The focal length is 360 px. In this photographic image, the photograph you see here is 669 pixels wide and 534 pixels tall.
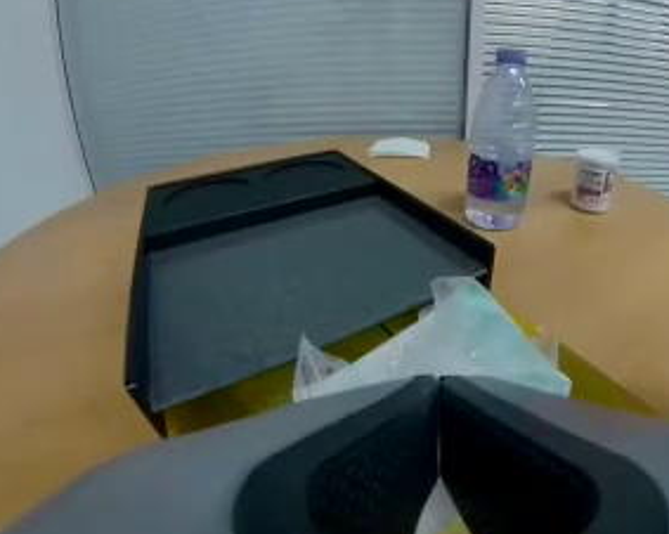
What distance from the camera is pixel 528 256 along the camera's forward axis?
12.49 inches

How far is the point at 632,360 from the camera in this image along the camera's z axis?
0.193 m

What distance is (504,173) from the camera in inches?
12.72

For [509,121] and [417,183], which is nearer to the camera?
[509,121]

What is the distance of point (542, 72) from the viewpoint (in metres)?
0.636

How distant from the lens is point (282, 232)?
28.8cm

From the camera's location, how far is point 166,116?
867 mm

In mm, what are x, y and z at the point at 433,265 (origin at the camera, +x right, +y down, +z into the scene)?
(65, 0, 231)

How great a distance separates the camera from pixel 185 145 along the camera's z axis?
2.959 feet

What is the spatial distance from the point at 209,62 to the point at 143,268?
0.727 metres

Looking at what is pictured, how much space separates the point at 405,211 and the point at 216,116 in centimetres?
73.3

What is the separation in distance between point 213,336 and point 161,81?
864 mm

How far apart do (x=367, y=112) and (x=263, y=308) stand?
67.8cm

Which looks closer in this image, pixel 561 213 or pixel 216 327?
pixel 216 327

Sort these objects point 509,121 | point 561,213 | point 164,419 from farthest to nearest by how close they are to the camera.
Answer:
1. point 561,213
2. point 509,121
3. point 164,419

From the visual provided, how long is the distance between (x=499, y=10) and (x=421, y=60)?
0.210 metres

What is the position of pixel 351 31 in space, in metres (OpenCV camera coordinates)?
(0.013, -0.507, 0.677)

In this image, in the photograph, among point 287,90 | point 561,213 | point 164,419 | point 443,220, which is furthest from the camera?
point 287,90

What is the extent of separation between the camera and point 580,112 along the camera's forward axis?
0.666m

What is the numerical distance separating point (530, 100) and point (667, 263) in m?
0.231

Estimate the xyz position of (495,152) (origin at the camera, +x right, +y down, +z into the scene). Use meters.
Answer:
(0.159, -0.115, 0.318)

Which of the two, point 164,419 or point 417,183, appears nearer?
point 164,419

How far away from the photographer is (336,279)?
0.236 metres
